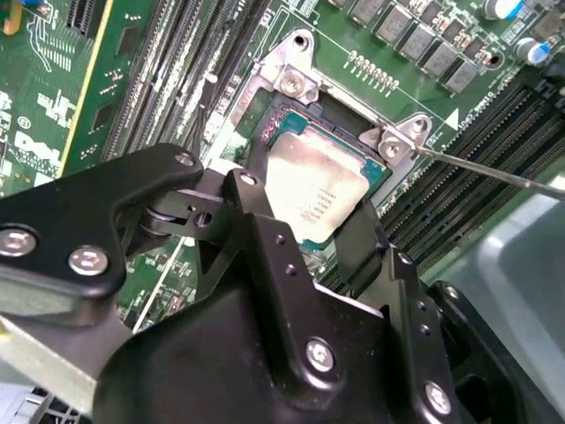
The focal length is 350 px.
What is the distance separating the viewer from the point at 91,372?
0.057m

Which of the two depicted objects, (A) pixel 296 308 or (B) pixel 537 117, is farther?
(B) pixel 537 117

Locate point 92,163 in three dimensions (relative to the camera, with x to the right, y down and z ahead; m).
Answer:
(-0.078, -0.019, 0.144)

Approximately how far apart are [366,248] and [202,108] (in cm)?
8.4

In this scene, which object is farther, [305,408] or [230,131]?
[230,131]

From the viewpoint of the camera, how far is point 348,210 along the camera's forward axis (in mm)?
156

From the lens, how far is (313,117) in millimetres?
136

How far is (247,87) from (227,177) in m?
0.040

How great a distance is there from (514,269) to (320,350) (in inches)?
4.85

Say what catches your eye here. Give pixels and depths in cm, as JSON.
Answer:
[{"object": "socket", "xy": [292, 80], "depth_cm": 12.6}, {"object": "cpu", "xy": [323, 191], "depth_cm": 15.1}, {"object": "thin lever", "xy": [484, 169], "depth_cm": 11.1}]

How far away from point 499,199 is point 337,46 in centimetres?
9.6

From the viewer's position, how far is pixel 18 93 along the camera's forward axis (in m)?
0.140

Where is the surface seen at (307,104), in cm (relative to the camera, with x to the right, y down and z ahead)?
(1.0, -4.0, 13.5)

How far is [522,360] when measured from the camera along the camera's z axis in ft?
0.412

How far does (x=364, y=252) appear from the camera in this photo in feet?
0.442

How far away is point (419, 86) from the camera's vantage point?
130 millimetres

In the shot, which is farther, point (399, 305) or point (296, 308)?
point (399, 305)

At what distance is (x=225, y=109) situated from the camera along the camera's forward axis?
0.453 feet
